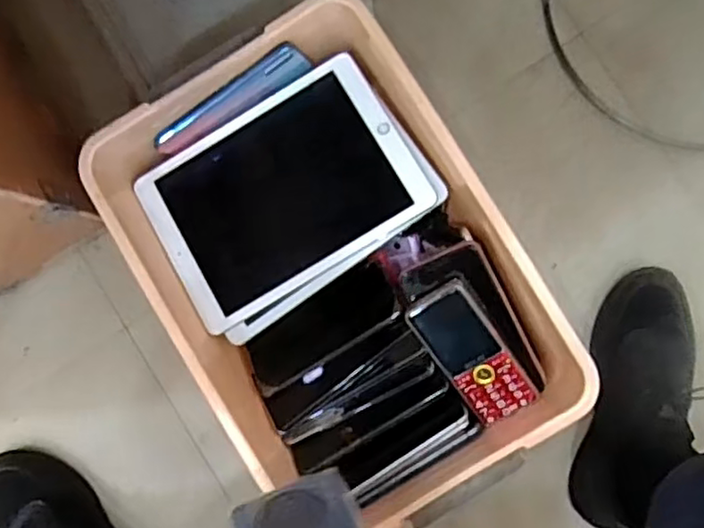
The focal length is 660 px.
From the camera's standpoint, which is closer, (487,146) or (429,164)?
(429,164)

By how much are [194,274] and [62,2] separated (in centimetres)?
37.4

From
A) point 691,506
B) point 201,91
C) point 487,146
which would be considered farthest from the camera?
point 487,146

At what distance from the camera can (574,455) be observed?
2.353 feet

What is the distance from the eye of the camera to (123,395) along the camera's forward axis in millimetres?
749

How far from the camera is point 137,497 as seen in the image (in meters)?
0.74

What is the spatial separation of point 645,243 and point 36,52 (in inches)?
27.69

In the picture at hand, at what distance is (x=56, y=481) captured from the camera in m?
0.71

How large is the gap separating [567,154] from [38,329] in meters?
0.62

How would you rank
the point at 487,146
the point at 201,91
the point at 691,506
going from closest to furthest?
the point at 691,506 → the point at 201,91 → the point at 487,146

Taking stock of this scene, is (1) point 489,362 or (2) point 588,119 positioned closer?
(1) point 489,362

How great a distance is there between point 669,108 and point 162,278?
560 mm

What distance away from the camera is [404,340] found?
58.9cm

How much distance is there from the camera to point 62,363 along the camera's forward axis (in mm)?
752

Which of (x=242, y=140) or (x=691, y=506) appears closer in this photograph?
(x=691, y=506)

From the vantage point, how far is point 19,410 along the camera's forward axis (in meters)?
0.75

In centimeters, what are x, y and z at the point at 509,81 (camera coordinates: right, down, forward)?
(17.2, -20.0, 72.1)

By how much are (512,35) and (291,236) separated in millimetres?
345

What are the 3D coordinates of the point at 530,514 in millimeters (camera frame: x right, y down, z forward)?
(202, 283, 743)

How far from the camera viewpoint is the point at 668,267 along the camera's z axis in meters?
0.71

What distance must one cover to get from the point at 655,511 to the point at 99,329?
1.930ft

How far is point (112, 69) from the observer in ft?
2.45

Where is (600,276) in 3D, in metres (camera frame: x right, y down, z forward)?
(0.269, 0.013, 0.710)
